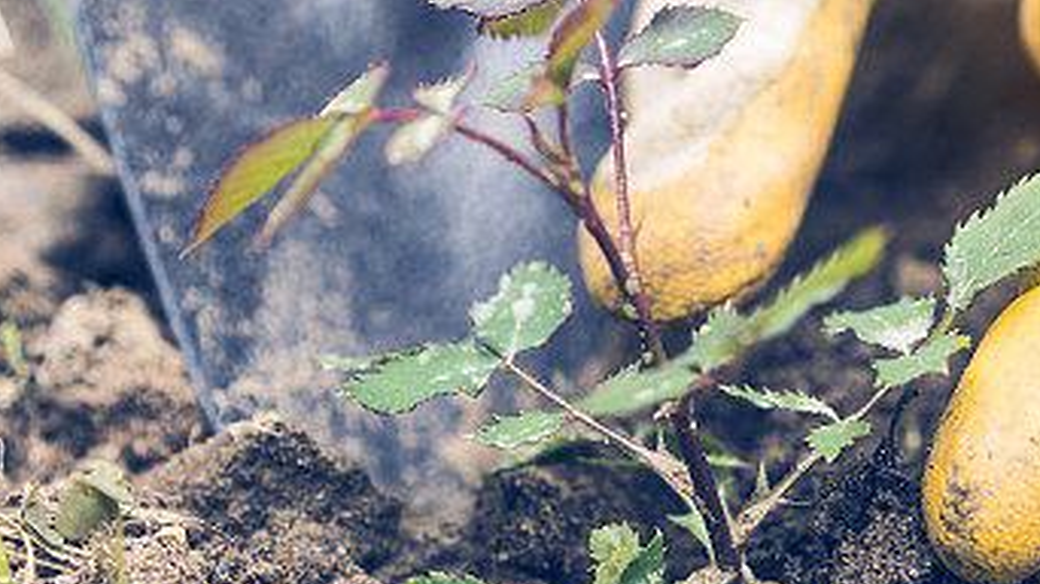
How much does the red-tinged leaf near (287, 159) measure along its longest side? It's 1.2 inches long.
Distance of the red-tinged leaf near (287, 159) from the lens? Approximately 9.8 inches.
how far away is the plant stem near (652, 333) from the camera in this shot 10.8 inches.
